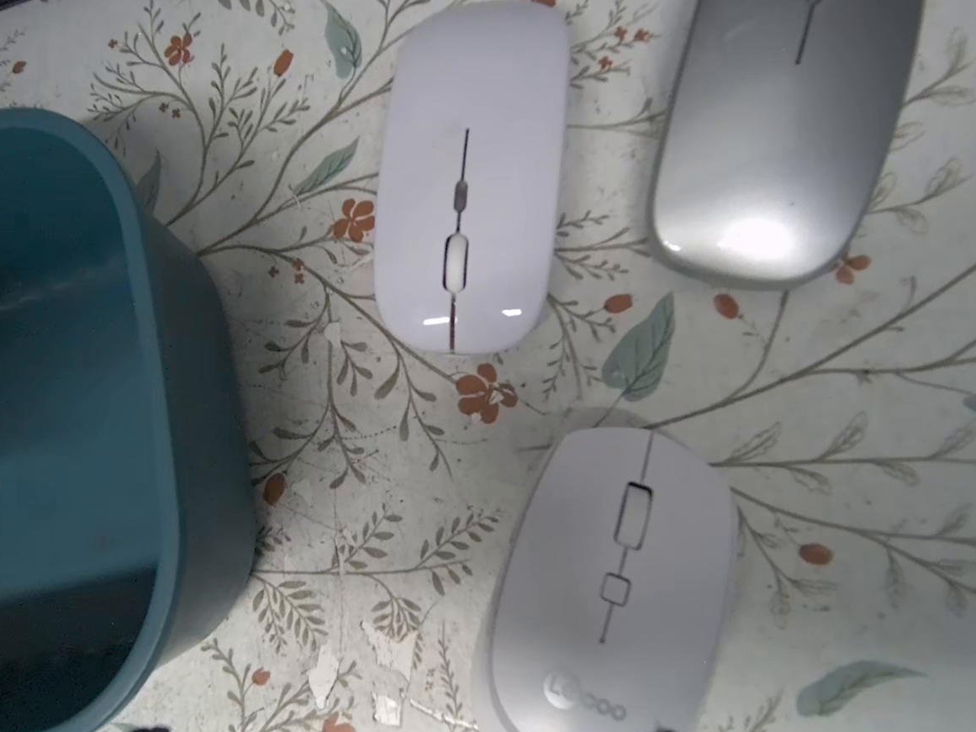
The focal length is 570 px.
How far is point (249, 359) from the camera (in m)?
0.212
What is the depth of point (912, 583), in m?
0.157
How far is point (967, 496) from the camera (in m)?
0.156
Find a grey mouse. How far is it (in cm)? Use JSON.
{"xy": [804, 30], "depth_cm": 15.4}
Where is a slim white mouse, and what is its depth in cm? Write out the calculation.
Position in the image: (468, 181)
Edges: (452, 351), (487, 2)
Span in the image = sqrt((487 - 452)^2 + (351 - 2)^2) = 351 px
Real span ≈ 11.0 cm
Distance = focal length * real span / span in the image = 570 * 11.0 / 351 = 17.9 cm
